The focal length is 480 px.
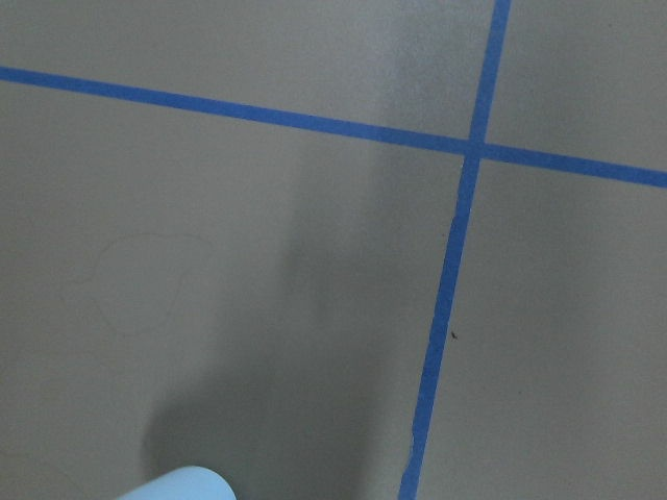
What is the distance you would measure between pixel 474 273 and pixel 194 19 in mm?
256

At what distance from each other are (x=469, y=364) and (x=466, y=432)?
41 mm

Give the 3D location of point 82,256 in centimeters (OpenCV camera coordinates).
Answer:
(-16.9, 0.6, 32.3)

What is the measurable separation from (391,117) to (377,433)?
7.87 inches

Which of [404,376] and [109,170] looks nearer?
[404,376]

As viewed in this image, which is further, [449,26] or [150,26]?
[150,26]

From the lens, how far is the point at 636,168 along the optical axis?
0.294 meters

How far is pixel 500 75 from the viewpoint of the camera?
0.308m

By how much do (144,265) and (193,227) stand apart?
0.134 feet

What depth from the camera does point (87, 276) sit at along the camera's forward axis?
321 millimetres

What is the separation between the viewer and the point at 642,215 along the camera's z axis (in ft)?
0.957

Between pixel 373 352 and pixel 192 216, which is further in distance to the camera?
pixel 192 216

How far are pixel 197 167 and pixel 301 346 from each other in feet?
0.451

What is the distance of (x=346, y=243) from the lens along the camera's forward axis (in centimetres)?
30.7

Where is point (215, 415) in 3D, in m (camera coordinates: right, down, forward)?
(-0.075, 0.106, 0.304)

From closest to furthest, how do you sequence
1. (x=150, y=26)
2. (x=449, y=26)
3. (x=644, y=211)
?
(x=644, y=211)
(x=449, y=26)
(x=150, y=26)

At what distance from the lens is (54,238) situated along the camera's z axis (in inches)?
12.85

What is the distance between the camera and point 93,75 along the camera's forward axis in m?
0.336

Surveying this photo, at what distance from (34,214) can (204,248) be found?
124 millimetres

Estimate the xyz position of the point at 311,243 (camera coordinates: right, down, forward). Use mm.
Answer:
(-15, -3, 309)

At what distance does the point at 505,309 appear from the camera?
0.294 m

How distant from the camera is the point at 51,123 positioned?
335 millimetres

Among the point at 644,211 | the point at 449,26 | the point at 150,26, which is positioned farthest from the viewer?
the point at 150,26
